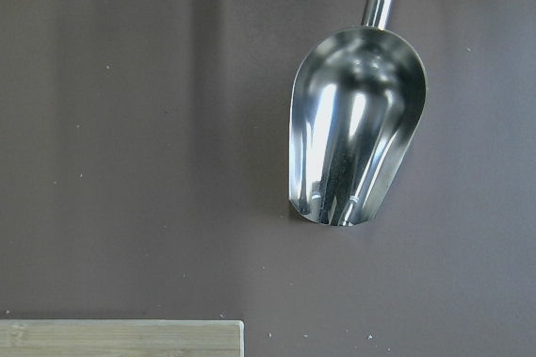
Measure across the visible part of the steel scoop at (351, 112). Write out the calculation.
Real size ~ 9.4 cm
Edges: (291, 109), (420, 116)
Size in the image = sqrt((420 - 291)**2 + (116 - 109)**2) = 129 px
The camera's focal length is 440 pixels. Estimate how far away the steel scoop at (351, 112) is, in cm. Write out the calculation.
Distance = focal length * real size / size in the image = 440 * 9.4 / 129 = 32.1 cm
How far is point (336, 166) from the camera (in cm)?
33.4
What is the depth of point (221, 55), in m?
0.365
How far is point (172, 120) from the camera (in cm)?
36.7
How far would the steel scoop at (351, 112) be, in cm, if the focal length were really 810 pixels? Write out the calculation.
Distance = focal length * real size / size in the image = 810 * 9.4 / 129 = 59.0 cm
